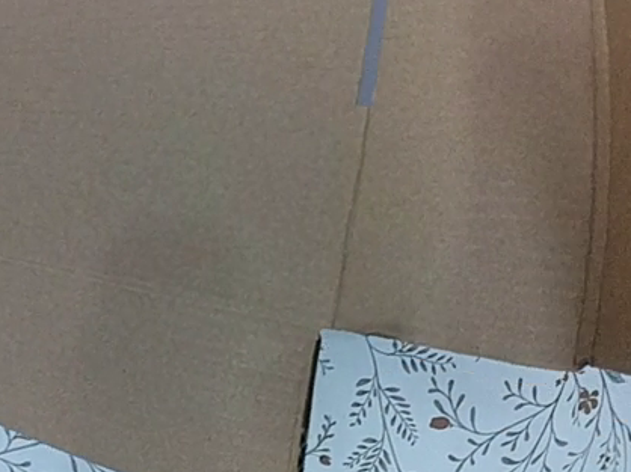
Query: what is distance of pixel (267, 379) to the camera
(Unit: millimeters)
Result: 131
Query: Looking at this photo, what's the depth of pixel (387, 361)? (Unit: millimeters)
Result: 238
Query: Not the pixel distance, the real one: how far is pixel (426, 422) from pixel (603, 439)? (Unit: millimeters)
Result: 122
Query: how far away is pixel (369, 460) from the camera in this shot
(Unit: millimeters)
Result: 239
